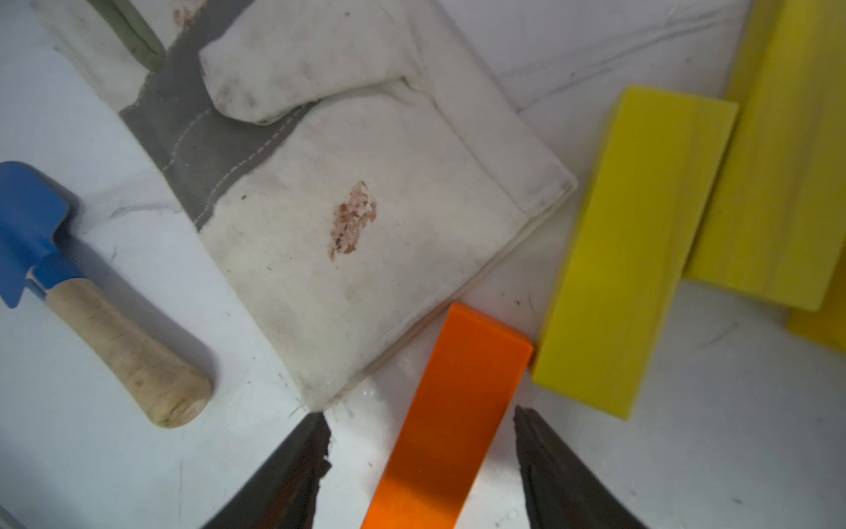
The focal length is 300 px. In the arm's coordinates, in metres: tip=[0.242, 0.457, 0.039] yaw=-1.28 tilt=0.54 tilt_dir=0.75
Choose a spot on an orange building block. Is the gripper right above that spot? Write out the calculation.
Orange building block: pixel (453, 412)
Where the gripper would land: (427, 415)
Offset right in the image: about 0.009 m
Offset up in the image: about 0.002 m
Image right, in the arm's axes = (cos(yaw), sin(yaw)) = (cos(-1.28), sin(-1.28)) = (0.287, -0.958)
Image up, in the arm's axes = (-sin(yaw), cos(yaw)) = (0.958, 0.287)
Move = offset right * image right + offset up * image up = 0.009 * (0.287, -0.958) + 0.002 * (0.958, 0.287) = (0.004, -0.008) m
New position = tip + move = (0.242, 0.457) + (0.004, -0.008) = (0.246, 0.449) m
Distance to move = sqrt(0.004^2 + (-0.008)^2) = 0.009 m
Lined up (within 0.02 m)? 0.009 < 0.02, so yes
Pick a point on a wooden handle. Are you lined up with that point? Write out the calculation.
Wooden handle: pixel (124, 353)
Where the gripper would land: (427, 415)
Offset right in the image: about -0.142 m
Offset up in the image: about 0.011 m
Image right, in the arm's axes = (cos(yaw), sin(yaw)) = (cos(-1.28), sin(-1.28)) = (0.287, -0.958)
Image up, in the arm's axes = (-sin(yaw), cos(yaw)) = (0.958, 0.287)
Move = offset right * image right + offset up * image up = -0.142 * (0.287, -0.958) + 0.011 * (0.958, 0.287) = (-0.030, 0.139) m
New position = tip + move = (0.242, 0.457) + (-0.030, 0.139) = (0.212, 0.596) m
Distance to move = sqrt((-0.030)^2 + 0.139^2) = 0.142 m
Lined up (within 0.02 m)? 0.142 >= 0.02, so no
